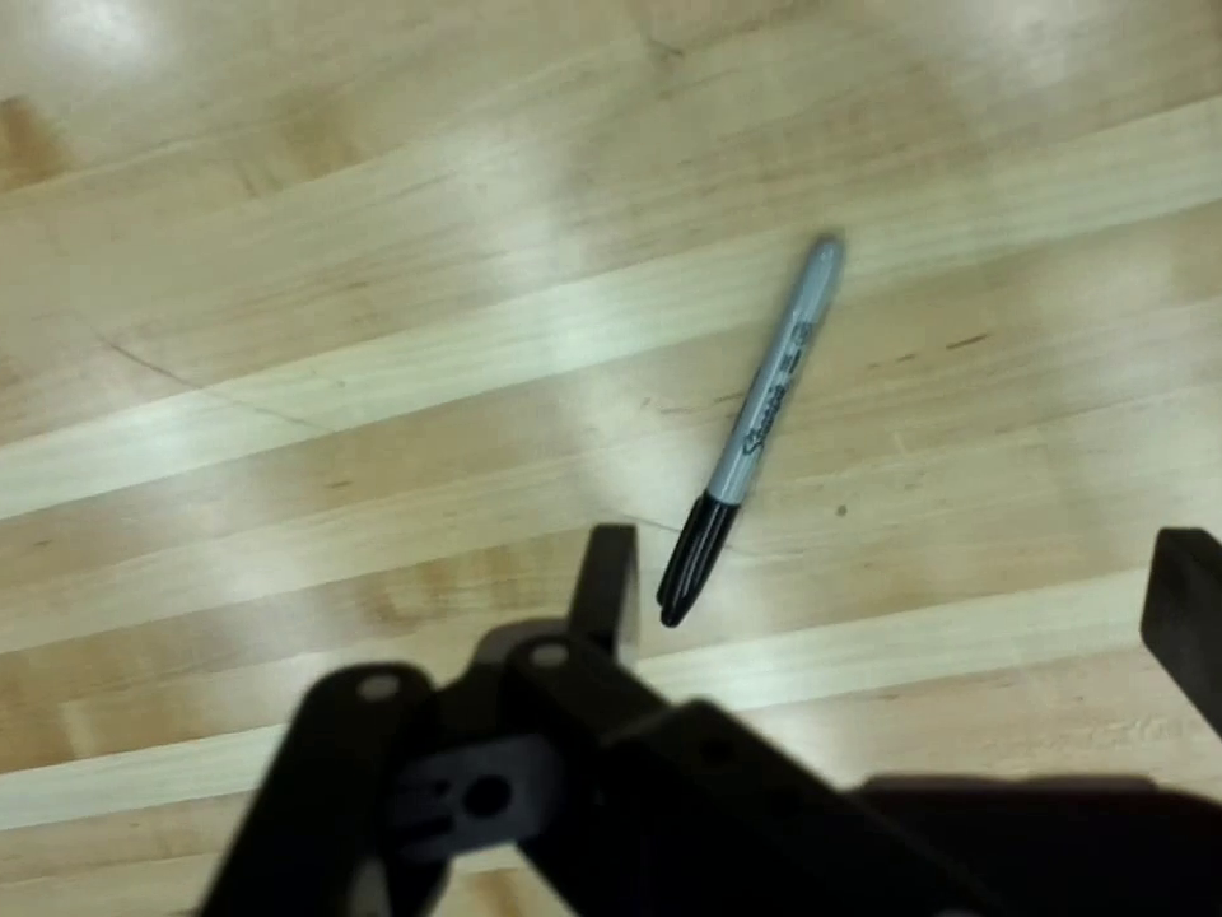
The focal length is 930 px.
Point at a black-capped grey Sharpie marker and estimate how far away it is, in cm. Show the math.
Location: (754, 426)
Edge pixels: (664, 624), (839, 235)
Size in pixels = sqrt((839 - 664)^2 + (624 - 235)^2) = 427 px
Real size ≈ 13.5 cm
Distance = focal length * real size / size in pixels = 930 * 13.5 / 427 = 29.4 cm
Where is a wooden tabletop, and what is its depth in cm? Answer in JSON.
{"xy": [1118, 420], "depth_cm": 27.1}
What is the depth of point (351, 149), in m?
0.281
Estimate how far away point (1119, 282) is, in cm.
26.0
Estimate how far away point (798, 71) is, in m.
0.257
